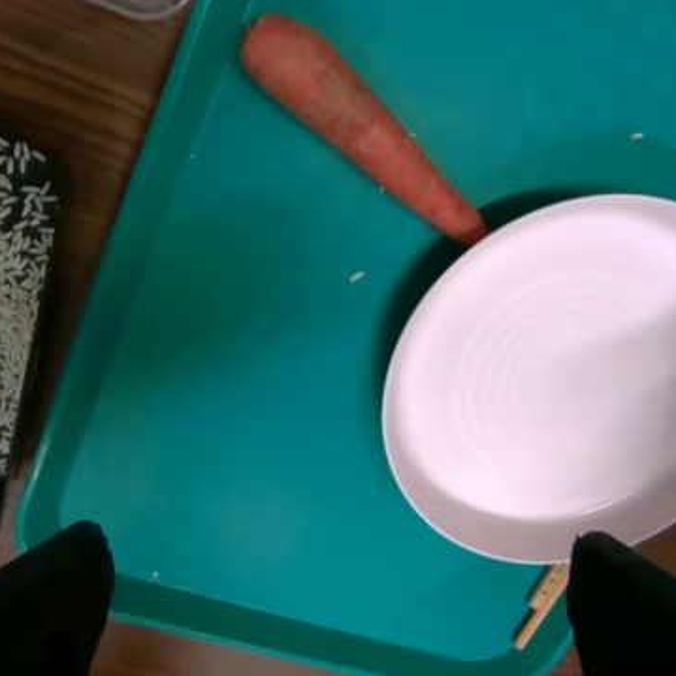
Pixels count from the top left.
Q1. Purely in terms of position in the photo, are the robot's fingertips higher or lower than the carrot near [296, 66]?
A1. Lower

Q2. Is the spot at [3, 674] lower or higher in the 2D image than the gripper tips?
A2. Lower

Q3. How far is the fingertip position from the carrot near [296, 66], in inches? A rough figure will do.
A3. Roughly 7 inches

